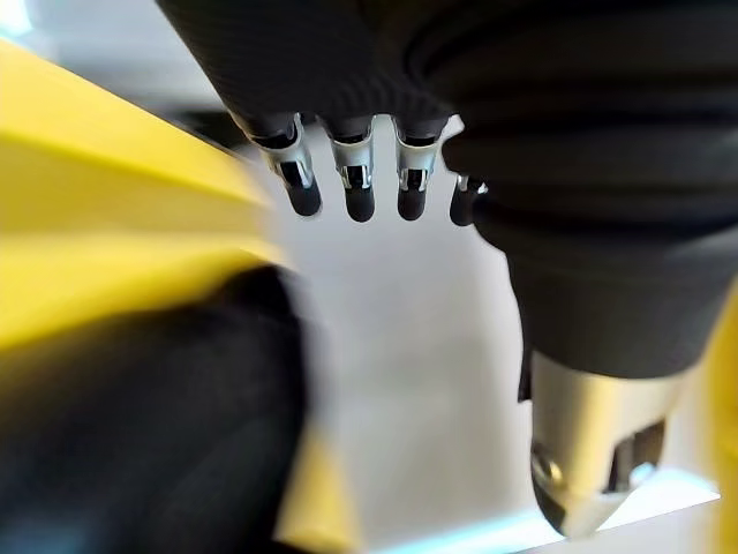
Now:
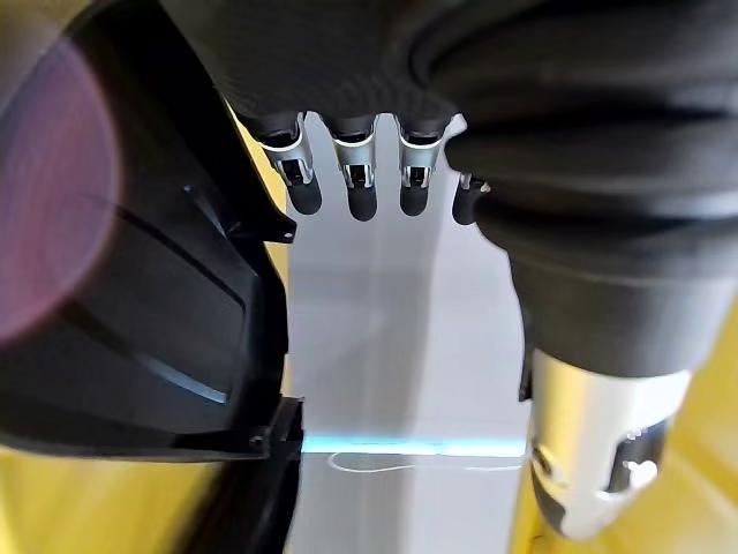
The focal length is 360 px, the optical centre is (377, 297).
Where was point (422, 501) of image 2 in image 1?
out of view
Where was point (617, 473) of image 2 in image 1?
on the gripper
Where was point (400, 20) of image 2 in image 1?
on the gripper
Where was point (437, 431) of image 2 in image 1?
hidden
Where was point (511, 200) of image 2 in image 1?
on the gripper
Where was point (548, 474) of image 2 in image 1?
on the gripper
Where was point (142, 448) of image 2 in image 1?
out of view
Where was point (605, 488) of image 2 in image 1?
on the gripper
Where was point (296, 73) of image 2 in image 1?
on the gripper
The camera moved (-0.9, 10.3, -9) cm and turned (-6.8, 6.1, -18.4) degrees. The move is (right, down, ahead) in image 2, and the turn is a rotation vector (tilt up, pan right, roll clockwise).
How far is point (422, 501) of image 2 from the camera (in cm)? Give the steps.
Match in image 1: out of view, so can't triangulate
Depth by eye: about 83.5 cm
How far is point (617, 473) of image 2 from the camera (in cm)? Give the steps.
Match in image 1: it moves with the camera, so can't triangulate
Depth by eye: about 7.0 cm
